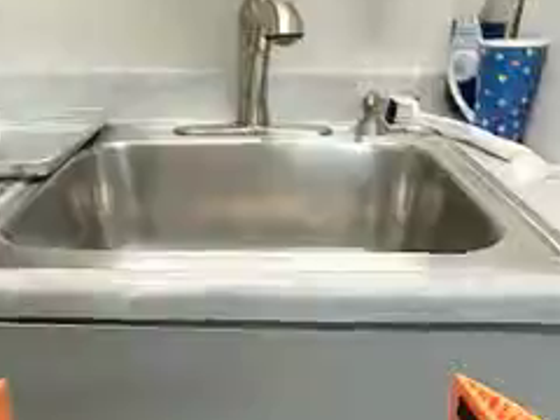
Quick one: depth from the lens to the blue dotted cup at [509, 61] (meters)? 0.775 m
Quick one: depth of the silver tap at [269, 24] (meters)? 0.678 m
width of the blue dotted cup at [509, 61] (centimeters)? 8.0 cm
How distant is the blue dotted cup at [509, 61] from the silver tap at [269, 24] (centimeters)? 35.8 cm
